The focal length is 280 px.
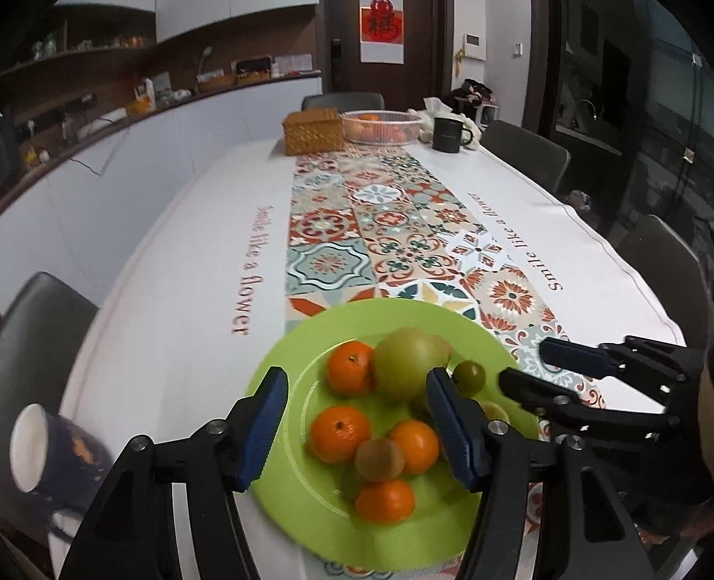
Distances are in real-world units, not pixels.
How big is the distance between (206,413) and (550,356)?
0.866 feet

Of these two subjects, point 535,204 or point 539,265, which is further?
point 535,204

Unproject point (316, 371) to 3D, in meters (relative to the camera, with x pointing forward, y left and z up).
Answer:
(0.217, 0.033, -0.065)

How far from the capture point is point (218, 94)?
1273 mm

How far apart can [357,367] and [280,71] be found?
2018 millimetres

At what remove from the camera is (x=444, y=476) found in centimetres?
15.7

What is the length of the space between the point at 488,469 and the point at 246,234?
407 millimetres

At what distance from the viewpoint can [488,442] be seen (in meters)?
0.072

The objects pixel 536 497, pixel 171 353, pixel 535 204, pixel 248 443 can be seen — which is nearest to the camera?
pixel 248 443

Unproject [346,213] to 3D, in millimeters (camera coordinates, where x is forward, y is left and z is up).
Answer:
(425, 16, 117)

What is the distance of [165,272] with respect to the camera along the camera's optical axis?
1.107 feet

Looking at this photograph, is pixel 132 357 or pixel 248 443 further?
pixel 132 357

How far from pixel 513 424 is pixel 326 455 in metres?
0.137

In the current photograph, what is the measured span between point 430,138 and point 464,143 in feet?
0.341

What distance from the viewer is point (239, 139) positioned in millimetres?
1506

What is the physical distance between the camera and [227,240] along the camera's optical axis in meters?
0.384

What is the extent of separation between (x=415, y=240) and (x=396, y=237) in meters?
0.027

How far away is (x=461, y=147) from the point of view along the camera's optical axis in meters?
0.778

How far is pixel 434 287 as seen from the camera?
0.302 meters

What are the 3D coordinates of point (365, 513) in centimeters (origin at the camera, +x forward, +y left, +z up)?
(12.6, -0.5, -12.9)

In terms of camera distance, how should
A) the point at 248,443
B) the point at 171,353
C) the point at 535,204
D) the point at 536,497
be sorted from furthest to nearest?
1. the point at 535,204
2. the point at 171,353
3. the point at 536,497
4. the point at 248,443

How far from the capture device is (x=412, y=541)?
117mm

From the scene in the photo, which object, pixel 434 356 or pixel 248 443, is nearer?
pixel 248 443
